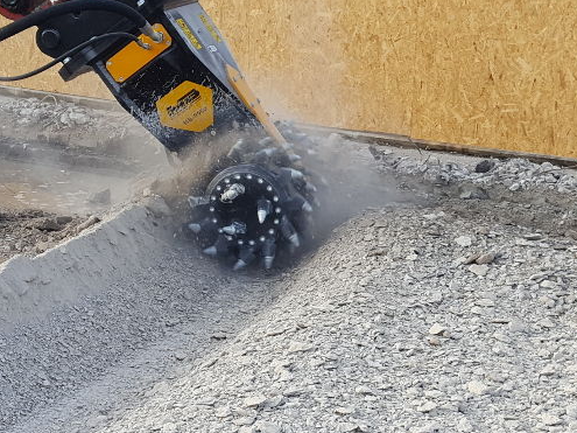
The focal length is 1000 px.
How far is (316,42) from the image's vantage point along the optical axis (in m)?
6.87

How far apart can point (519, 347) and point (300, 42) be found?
3434mm

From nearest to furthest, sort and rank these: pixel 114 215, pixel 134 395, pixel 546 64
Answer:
1. pixel 134 395
2. pixel 114 215
3. pixel 546 64

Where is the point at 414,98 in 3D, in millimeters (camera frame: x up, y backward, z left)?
(789, -6699, -843)

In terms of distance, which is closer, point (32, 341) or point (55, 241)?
point (32, 341)

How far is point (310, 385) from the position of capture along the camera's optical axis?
11.9ft

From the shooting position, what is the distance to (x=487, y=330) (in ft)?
13.7

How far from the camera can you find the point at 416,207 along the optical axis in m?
5.64

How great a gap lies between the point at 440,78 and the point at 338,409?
3.56m

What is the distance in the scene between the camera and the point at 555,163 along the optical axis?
20.9 feet

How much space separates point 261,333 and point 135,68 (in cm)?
156

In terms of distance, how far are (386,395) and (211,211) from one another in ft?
5.87

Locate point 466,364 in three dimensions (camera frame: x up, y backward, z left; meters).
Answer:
(-0.57, -3.85, -0.69)

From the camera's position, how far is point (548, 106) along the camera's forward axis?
6343mm

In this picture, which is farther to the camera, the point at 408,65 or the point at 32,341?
the point at 408,65

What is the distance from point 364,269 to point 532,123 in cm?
221

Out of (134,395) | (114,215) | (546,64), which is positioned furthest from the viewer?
(546,64)

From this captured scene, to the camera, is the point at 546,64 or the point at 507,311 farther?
the point at 546,64

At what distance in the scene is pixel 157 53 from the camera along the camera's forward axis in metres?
4.91

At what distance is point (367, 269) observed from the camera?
4.76m

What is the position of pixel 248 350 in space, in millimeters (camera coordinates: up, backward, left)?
(-540, -4035, 160)

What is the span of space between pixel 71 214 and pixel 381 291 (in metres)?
2.38

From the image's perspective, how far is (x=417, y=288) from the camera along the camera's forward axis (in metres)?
4.58
